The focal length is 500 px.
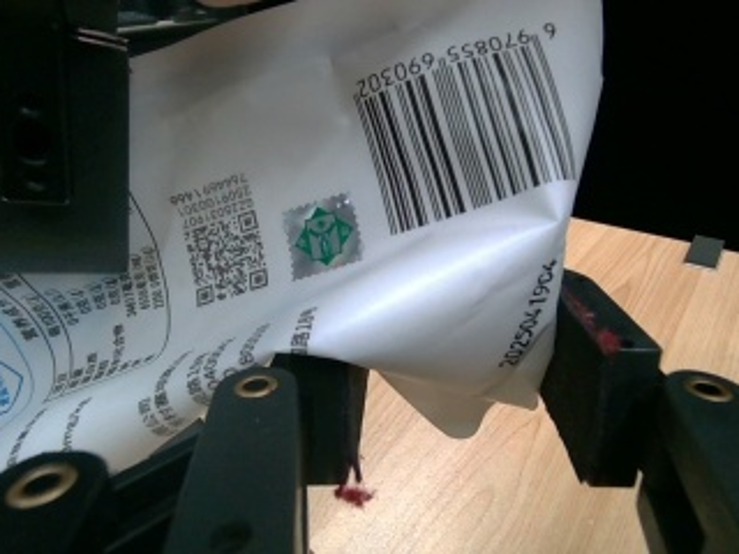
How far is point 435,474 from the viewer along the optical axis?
21.9 cm

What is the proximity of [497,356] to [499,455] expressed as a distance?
0.165 metres

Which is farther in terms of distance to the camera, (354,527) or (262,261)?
(354,527)

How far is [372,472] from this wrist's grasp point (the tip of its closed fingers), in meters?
0.138

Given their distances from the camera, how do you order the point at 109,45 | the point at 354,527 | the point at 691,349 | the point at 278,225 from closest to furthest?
the point at 109,45, the point at 278,225, the point at 354,527, the point at 691,349

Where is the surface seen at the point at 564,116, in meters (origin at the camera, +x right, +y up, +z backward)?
(0.029, 0.023, -0.071)

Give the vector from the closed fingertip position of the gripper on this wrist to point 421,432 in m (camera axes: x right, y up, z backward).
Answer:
(0.008, -0.067, -0.127)

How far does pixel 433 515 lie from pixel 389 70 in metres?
0.181

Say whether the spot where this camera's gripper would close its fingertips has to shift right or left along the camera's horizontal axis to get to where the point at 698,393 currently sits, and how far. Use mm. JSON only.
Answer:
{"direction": "right", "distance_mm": 27}

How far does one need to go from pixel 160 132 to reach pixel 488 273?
0.191 ft

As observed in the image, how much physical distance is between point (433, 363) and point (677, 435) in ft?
0.109

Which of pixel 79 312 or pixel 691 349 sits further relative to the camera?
pixel 691 349

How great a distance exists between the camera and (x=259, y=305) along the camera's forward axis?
0.084 metres

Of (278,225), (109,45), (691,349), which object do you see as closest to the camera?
(109,45)

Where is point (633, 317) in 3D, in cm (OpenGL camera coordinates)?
(16.2, -2.5, -29.6)

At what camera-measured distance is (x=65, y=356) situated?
0.087 m

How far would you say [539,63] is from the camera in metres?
0.071

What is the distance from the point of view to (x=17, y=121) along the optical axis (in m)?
0.064

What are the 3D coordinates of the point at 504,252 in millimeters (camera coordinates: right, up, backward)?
(20, 4, -71)

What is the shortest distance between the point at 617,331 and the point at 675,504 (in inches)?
0.94

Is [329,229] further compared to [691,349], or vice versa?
[691,349]

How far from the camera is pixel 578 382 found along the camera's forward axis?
74 mm

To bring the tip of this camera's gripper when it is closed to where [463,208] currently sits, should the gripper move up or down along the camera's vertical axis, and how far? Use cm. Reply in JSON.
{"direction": "up", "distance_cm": 1.8}

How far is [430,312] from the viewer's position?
0.071 meters

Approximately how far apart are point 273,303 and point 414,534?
0.503 ft

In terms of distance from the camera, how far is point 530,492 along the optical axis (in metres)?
0.206

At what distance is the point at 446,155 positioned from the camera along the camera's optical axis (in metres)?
0.076
